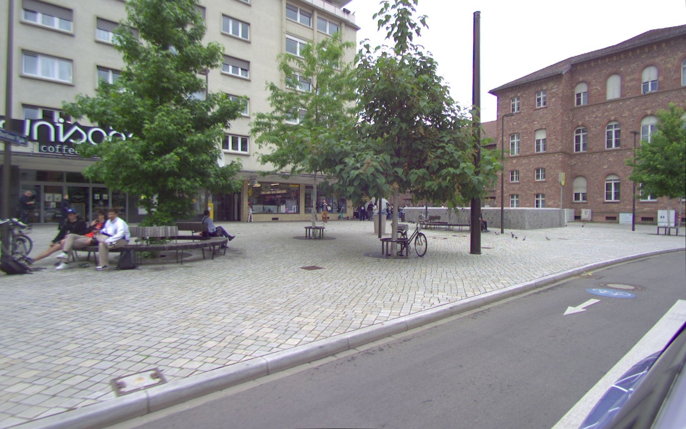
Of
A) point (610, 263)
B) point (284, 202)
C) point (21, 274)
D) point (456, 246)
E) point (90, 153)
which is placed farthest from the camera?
point (284, 202)

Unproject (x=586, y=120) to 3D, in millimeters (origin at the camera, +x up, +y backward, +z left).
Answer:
(9094, -37257, -26049)

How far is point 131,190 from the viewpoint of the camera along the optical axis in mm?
9176

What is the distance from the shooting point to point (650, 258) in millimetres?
11529

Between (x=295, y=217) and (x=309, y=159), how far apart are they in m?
20.5

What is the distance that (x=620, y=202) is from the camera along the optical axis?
34991 millimetres

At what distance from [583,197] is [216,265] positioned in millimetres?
41206

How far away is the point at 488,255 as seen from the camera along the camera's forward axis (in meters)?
11.3

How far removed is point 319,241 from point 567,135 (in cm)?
3490

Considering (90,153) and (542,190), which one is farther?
(542,190)

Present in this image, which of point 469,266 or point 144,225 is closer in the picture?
point 469,266

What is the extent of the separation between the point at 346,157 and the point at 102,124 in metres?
6.40

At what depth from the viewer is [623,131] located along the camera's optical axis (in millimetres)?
34734

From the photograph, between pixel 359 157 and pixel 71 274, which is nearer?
pixel 71 274

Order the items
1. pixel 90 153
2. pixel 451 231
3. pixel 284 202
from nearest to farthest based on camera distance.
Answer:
pixel 90 153 → pixel 451 231 → pixel 284 202

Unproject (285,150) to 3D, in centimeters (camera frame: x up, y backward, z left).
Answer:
(227, -1389, 206)

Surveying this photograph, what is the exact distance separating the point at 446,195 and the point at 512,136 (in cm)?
3527

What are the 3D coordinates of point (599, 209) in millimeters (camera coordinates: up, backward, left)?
(70, -36255, -26701)

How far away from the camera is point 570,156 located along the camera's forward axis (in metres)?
37.8

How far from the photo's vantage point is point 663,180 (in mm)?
21999

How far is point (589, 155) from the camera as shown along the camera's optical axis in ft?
121

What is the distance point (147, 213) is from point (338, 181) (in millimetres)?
5506

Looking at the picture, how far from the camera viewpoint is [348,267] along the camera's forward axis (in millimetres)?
8847
